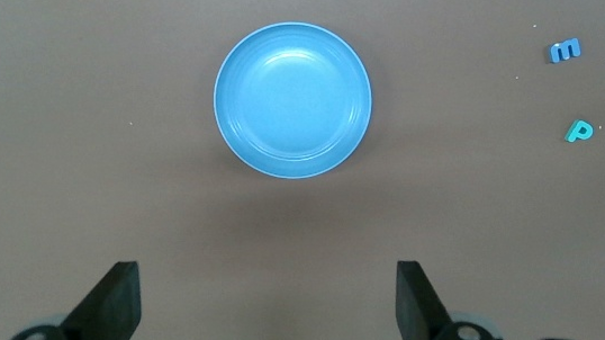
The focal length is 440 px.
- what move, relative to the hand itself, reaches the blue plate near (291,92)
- Right 0.3 cm / up 4.4 cm / forward 40.0 cm
